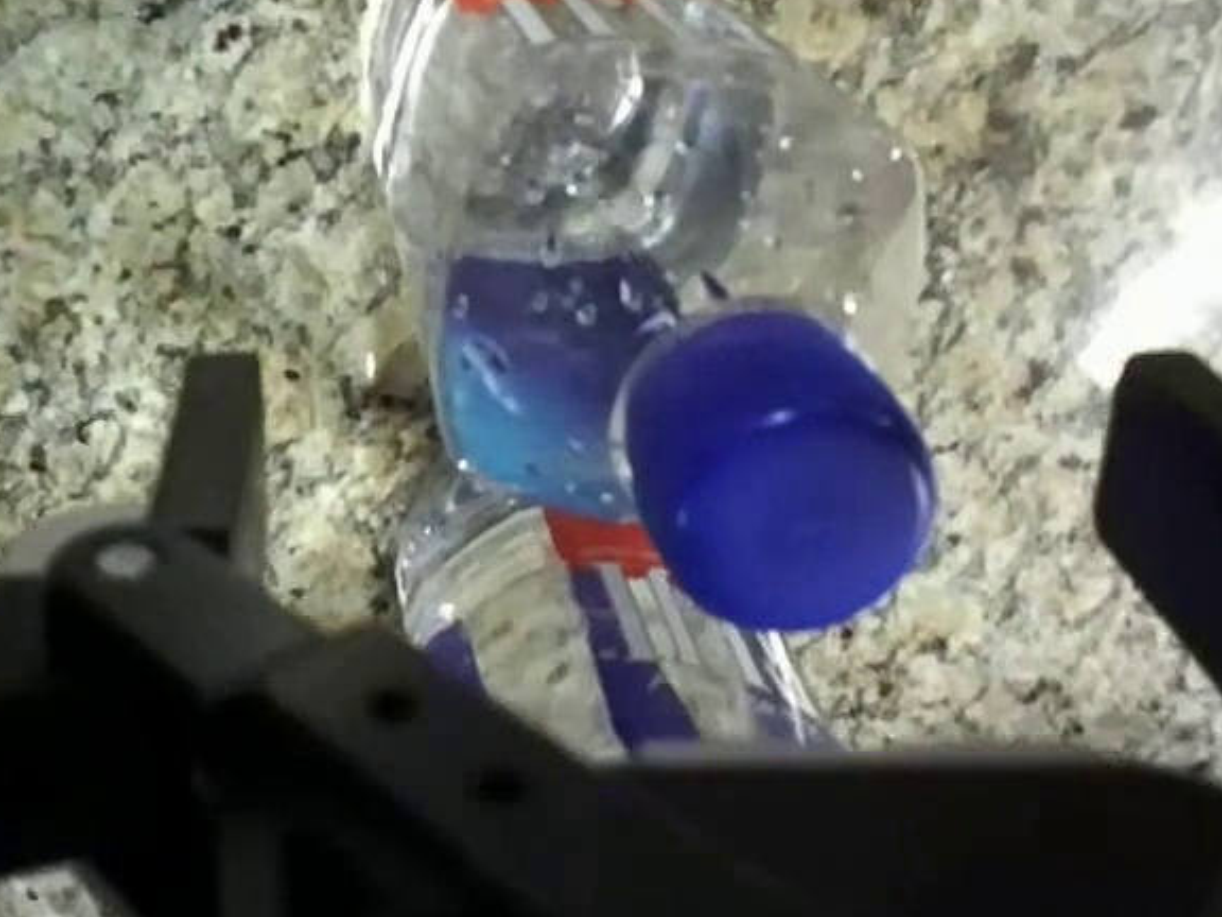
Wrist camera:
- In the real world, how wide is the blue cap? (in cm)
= 2.9
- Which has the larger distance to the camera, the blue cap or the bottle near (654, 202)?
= bottle
